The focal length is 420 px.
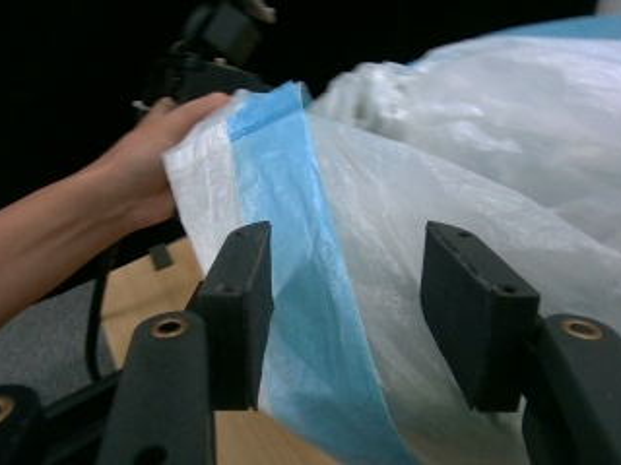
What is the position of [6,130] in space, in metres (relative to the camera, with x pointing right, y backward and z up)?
(-0.680, -0.939, 0.228)

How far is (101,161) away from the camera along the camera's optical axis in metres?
0.273

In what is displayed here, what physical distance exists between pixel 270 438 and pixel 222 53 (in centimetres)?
26.0

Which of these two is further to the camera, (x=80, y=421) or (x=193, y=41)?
(x=193, y=41)

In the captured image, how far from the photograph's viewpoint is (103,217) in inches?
10.77

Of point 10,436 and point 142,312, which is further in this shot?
point 142,312

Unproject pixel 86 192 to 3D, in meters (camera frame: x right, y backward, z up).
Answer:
(-0.141, -0.264, 0.025)

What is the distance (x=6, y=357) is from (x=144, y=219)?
1.301 m

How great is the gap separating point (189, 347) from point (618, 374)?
0.061m

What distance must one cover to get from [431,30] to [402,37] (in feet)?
0.331

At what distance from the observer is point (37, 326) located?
4.412 feet

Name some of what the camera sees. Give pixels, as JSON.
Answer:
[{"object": "bag", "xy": [309, 241]}]

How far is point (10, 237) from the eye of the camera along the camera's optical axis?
259mm

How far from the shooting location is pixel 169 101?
0.981ft

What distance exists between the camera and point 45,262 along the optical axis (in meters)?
0.268

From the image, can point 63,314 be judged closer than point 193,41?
No

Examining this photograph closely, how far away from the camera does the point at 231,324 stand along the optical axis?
7.5 centimetres

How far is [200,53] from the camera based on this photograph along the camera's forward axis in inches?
10.99
